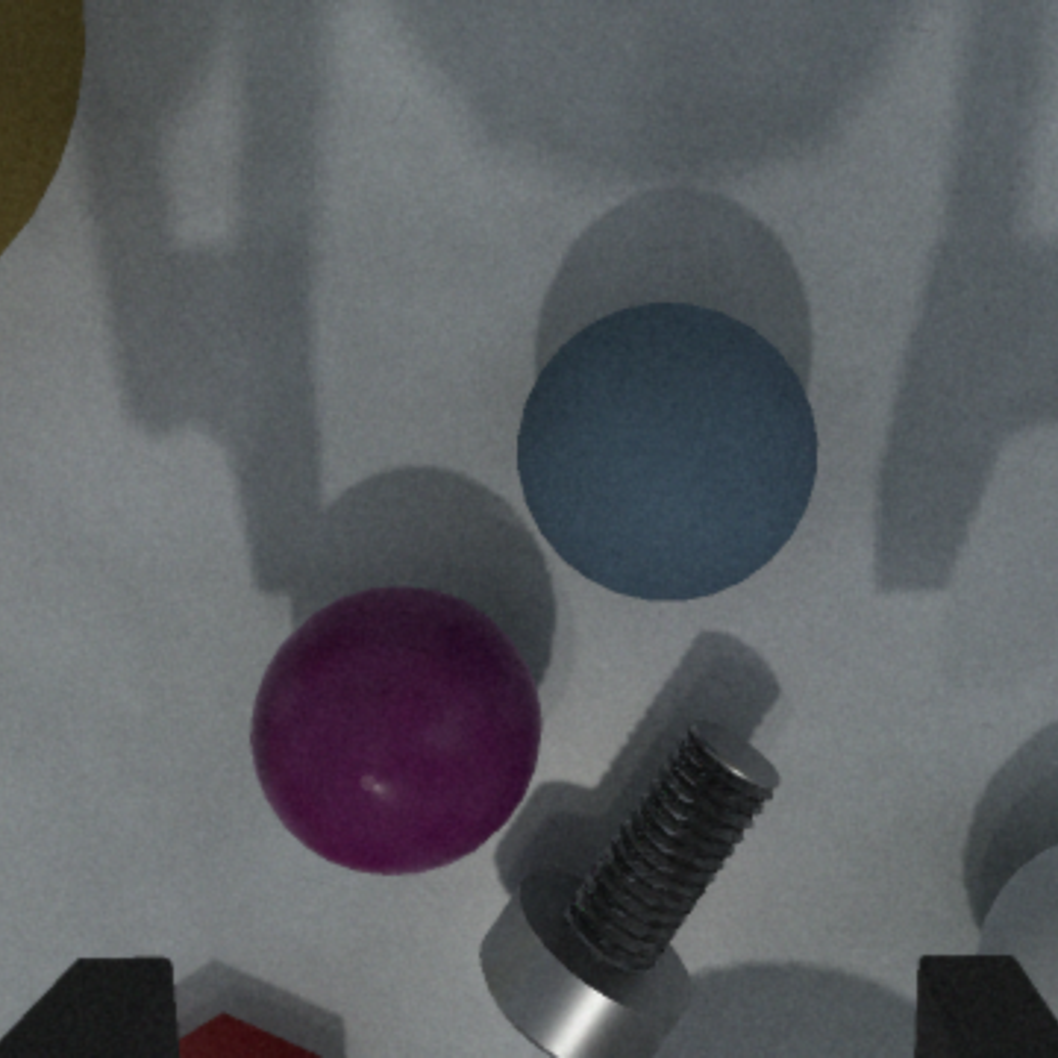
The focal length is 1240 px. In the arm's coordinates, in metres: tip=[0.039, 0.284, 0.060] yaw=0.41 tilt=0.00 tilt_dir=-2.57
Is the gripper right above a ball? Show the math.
Ball: at (395, 730)
Where the gripper would land: (580, 774)
Gap right in the picture ≈ -0.021 m
Gap up in the picture ≈ 0.021 m
Picture right, in the arm's axes = (cos(yaw), sin(yaw)) = (cos(0.41), sin(0.41)) = (0.917, 0.399)
Picture up, in the arm's axes = (-sin(yaw), cos(yaw)) = (-0.399, 0.917)
Move = gap right × picture right + gap up × picture up = -0.021 × (0.917, 0.399) + 0.021 × (-0.399, 0.917) = (-0.028, 0.011) m
Target = tip + move = (0.039, 0.284) + (-0.028, 0.011) = (0.011, 0.295) m
Length of the move = √((-0.028)² + 0.011²) = 0.030 m
Lined up (within 0.02 m)? 0.030 ≥ 0.02, so no
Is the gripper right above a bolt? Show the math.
Bolt: at (627, 909)
Where the gripper would land: (580, 774)
Gap right in the picture ≈ 0.008 m
Gap up in the picture ≈ -0.012 m
Picture right, in the arm's axes = (cos(yaw), sin(yaw)) = (cos(0.41), sin(0.41)) = (0.917, 0.399)
Picture up, in the arm's axes = (-sin(yaw), cos(yaw)) = (-0.399, 0.917)
Move = gap right × picture right + gap up × picture up = 0.008 × (0.917, 0.399) + (-0.012) × (-0.399, 0.917) = (0.012, -0.008) m
Target = tip + move = (0.039, 0.284) + (0.012, -0.008) = (0.051, 0.276) m
Length of the move = √(0.012² + (-0.008)²) = 0.014 m
Lined up (within 0.02 m)? 0.014 < 0.02, so yes
